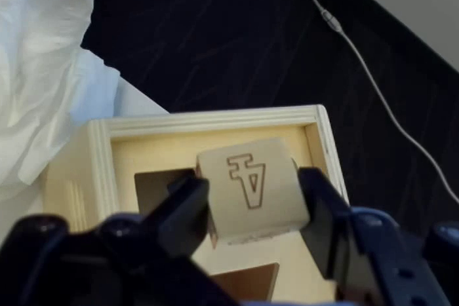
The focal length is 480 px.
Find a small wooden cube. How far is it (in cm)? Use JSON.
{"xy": [257, 202], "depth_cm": 15.8}
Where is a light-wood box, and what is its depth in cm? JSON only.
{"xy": [120, 147], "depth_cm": 22.9}
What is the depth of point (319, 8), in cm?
166.1
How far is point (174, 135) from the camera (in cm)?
23.8
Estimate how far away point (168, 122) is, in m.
0.233
